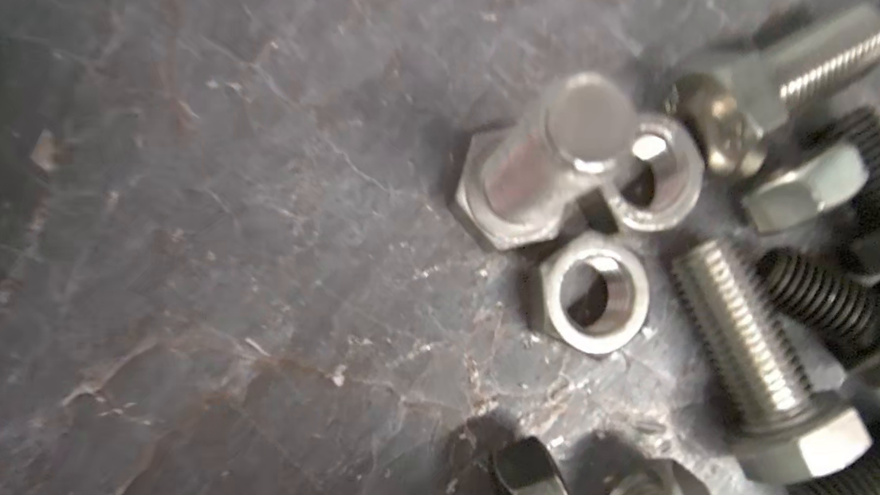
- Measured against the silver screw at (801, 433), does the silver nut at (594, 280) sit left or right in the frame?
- Left
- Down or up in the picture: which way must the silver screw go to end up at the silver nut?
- Up
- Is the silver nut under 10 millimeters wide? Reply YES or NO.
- NO
